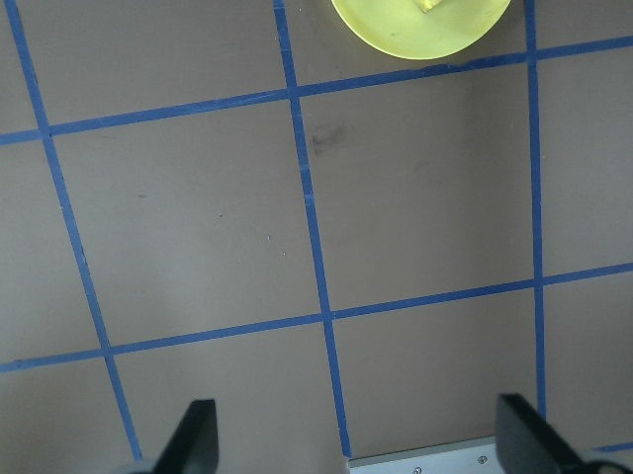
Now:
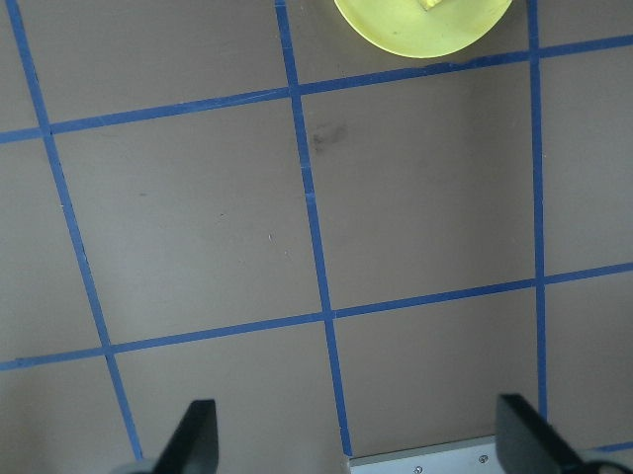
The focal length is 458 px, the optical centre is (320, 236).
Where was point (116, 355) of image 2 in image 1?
[115, 357]
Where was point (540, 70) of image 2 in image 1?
[538, 72]
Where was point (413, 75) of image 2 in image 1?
[412, 77]
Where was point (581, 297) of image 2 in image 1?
[579, 298]
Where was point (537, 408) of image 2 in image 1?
[536, 408]
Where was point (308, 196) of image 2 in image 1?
[306, 197]
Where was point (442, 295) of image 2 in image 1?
[441, 296]
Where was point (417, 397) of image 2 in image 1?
[416, 398]
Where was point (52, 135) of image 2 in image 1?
[52, 137]
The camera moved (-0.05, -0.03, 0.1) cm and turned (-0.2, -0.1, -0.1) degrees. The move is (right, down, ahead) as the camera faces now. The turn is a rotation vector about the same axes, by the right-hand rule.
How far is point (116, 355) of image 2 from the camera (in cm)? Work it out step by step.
Match in image 1: (115, 357)
Lens distortion: small
Corrected for the turn = (115, 357) rotated by (0.2, 0.1, 0.1) degrees = (116, 355)
Shift in x = 116 - 116 = 0 px, too small to triangulate
Estimated depth: about 50.4 cm
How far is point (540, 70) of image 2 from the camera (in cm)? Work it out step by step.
Match in image 1: (538, 72)
Lens distortion: small
Corrected for the turn = (538, 72) rotated by (0.2, 0.1, 0.1) degrees = (540, 70)
Shift in x = 540 - 540 = 0 px, too small to triangulate
Estimated depth: about 44.9 cm
